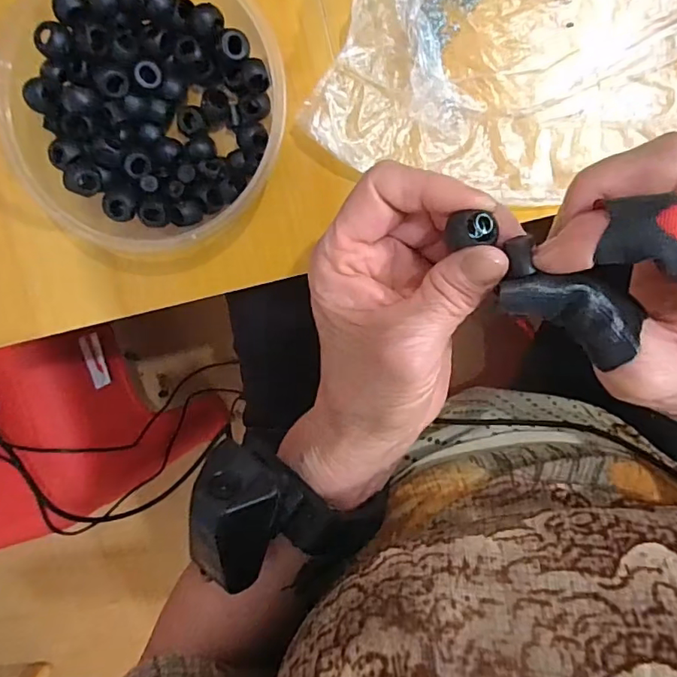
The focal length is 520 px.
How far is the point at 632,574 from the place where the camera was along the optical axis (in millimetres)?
176

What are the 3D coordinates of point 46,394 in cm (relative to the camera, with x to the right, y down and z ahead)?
(-30.5, 5.7, 57.1)

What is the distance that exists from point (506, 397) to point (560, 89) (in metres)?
0.205

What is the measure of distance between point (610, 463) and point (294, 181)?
229 mm

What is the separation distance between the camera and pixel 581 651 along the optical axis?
163 mm

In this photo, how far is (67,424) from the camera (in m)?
0.590

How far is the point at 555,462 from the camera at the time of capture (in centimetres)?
26.5

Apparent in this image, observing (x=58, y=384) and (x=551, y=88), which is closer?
(x=551, y=88)

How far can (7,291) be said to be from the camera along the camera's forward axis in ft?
1.117

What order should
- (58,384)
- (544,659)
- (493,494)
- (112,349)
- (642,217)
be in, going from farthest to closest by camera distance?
(112,349)
(58,384)
(493,494)
(544,659)
(642,217)

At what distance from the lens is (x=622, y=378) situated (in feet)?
0.563

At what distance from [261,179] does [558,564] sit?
0.675ft

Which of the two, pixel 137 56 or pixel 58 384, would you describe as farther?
pixel 58 384

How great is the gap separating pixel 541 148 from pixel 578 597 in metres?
0.218

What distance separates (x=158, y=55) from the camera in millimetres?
273

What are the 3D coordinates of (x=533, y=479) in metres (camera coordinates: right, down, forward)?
(0.096, 0.068, 0.260)

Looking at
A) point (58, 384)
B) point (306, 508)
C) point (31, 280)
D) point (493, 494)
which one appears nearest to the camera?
point (306, 508)

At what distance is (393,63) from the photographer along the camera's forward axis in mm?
271

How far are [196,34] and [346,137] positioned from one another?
0.093 meters

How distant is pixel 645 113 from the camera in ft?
0.886

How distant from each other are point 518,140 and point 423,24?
0.080 meters

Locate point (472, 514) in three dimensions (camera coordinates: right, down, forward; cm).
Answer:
(6.6, 8.5, 26.1)

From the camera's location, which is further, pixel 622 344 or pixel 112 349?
pixel 112 349
